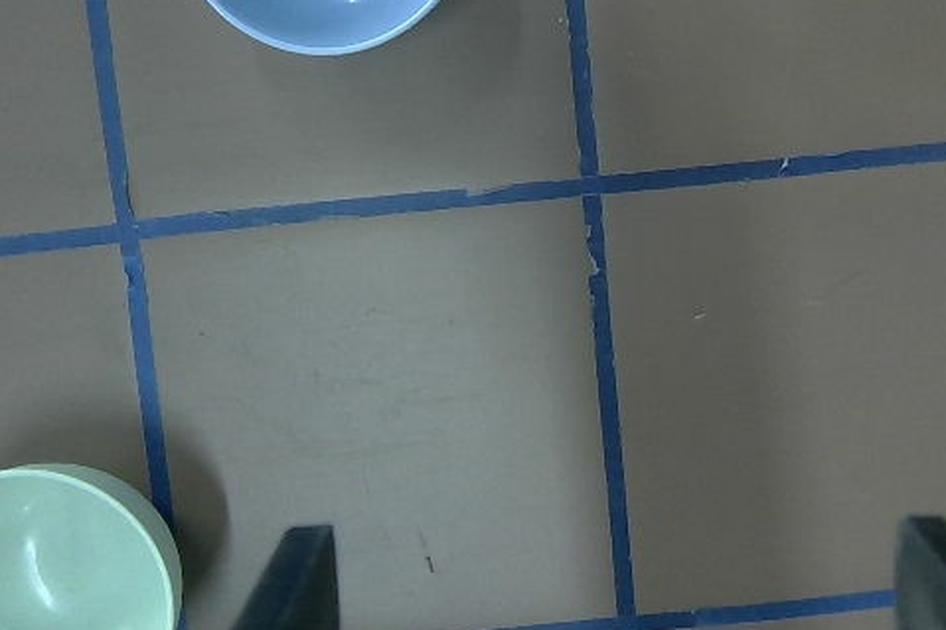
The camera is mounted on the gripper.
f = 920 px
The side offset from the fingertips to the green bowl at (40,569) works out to 10.9 inches left.
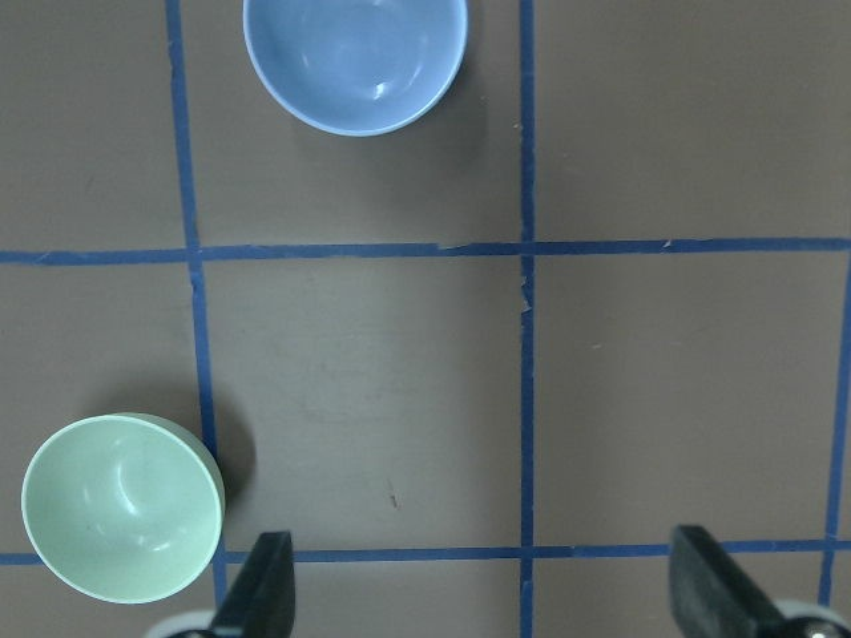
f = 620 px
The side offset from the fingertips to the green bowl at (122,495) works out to 9.7 inches left.
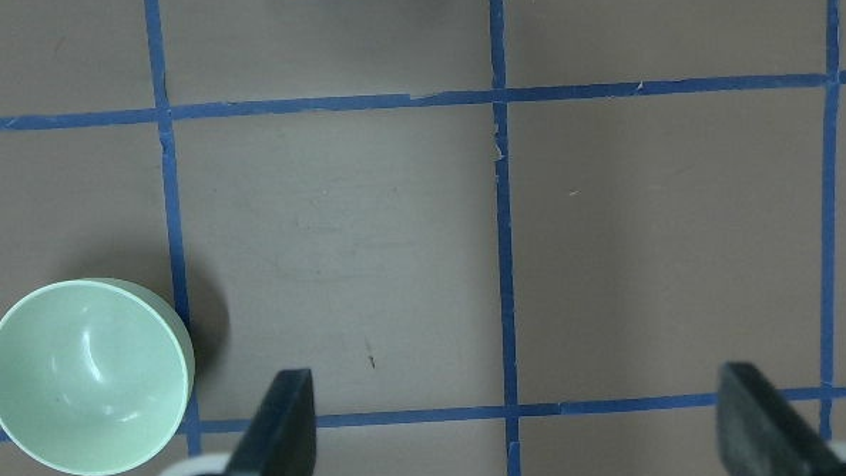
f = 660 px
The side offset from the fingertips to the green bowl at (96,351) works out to 11.1 inches left.
